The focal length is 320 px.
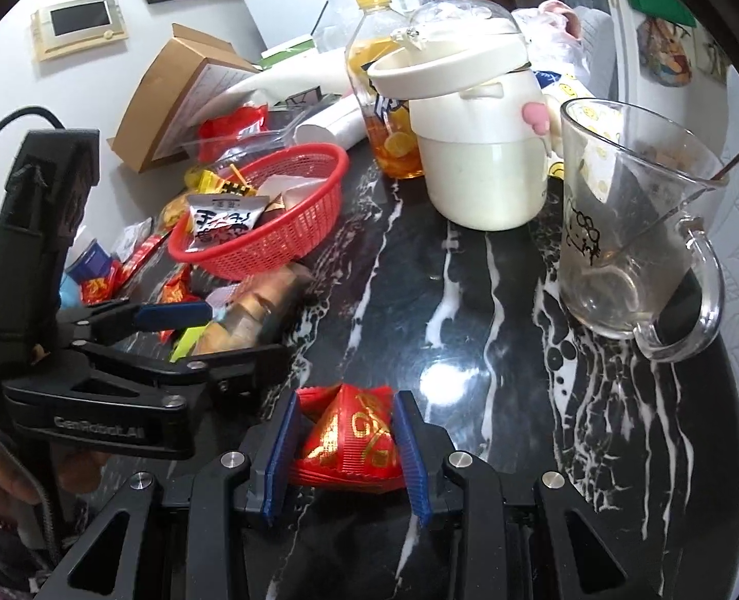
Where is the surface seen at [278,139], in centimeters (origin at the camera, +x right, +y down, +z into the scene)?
(-12.8, -23.5, 40.4)

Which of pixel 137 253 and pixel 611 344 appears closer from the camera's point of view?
pixel 611 344

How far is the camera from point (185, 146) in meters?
0.411

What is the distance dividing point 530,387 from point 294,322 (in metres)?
0.155

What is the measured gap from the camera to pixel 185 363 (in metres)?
0.102

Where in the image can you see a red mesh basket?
[318, 192]

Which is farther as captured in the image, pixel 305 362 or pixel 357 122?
pixel 357 122

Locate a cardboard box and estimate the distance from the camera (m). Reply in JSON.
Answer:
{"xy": [174, 94], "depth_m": 0.334}

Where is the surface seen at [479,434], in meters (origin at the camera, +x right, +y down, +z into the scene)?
(0.053, 0.062, 0.133)

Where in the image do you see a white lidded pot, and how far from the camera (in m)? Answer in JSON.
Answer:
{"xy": [477, 140], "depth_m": 0.160}

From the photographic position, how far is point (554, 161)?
0.226 m

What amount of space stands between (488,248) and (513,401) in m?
0.113

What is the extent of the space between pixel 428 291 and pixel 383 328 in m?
0.039

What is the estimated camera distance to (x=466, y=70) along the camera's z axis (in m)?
0.122

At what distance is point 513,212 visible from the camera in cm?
19.6

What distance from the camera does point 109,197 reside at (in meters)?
0.426

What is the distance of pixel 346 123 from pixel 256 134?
0.150 meters

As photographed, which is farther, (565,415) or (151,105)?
(151,105)

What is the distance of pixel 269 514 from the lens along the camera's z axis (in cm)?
5.9

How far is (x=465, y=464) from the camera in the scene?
73 millimetres

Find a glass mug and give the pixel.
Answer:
(631, 223)
